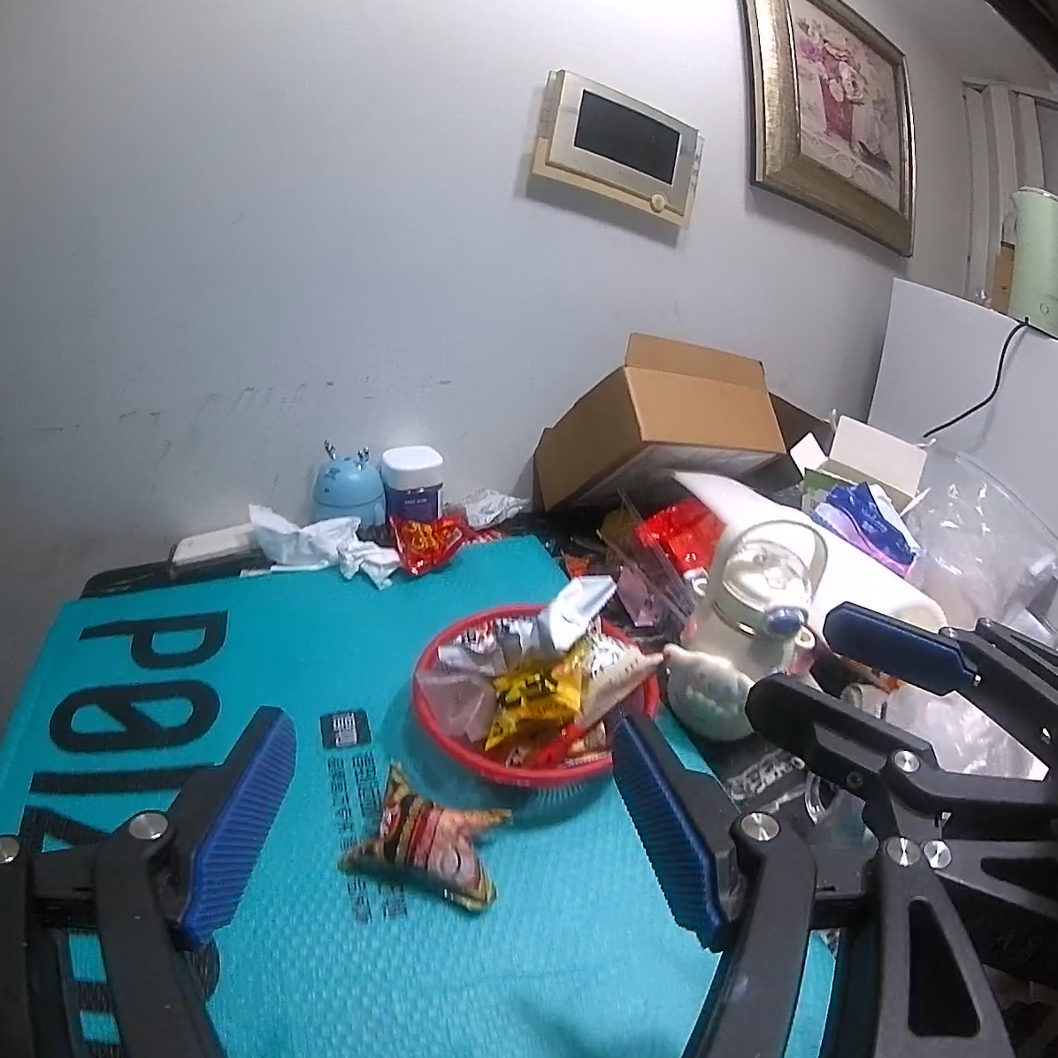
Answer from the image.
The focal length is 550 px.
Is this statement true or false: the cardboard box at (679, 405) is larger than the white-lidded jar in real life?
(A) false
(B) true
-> B
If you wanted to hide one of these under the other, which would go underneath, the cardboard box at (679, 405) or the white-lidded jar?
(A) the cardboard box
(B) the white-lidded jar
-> B
